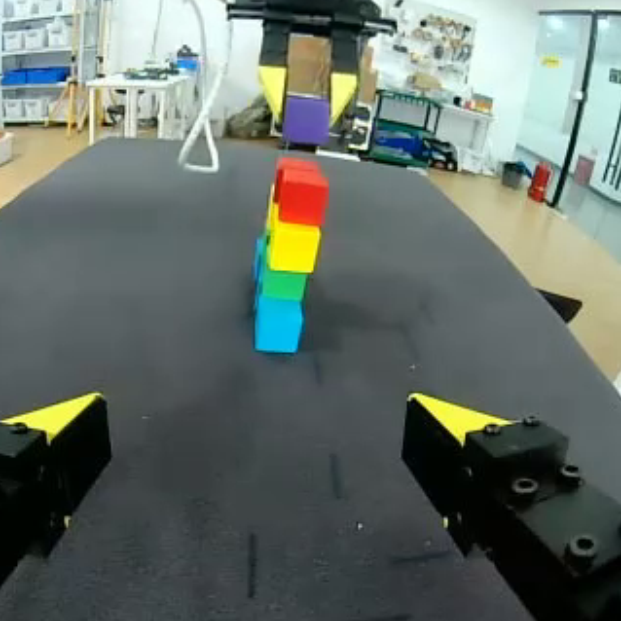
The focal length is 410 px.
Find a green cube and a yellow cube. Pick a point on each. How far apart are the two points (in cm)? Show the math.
Green cube: at (279, 285), depth ~ 28.8 cm
Yellow cube: at (291, 242), depth ~ 27.7 cm
Difference across the image ~ 3.1 cm
Depth difference = 28.8 - 27.7 = 1.1 cm
Straight-line distance = sqrt(difference across the image**2 + depth difference**2) = sqrt(3.1**2 + 1.1**2) = 3.3 cm
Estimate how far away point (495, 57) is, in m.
4.062
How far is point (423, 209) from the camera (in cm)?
62.2
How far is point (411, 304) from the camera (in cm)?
37.5
